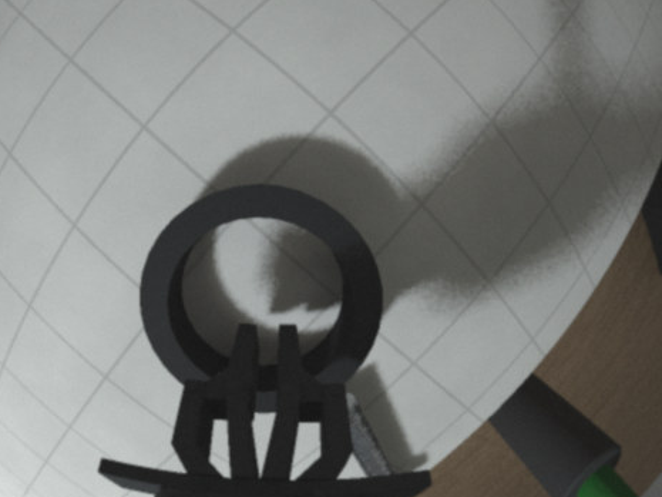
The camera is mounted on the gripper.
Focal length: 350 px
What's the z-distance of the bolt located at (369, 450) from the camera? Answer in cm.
16.3
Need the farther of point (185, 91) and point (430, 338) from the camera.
point (430, 338)
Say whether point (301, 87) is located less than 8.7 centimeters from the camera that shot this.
no
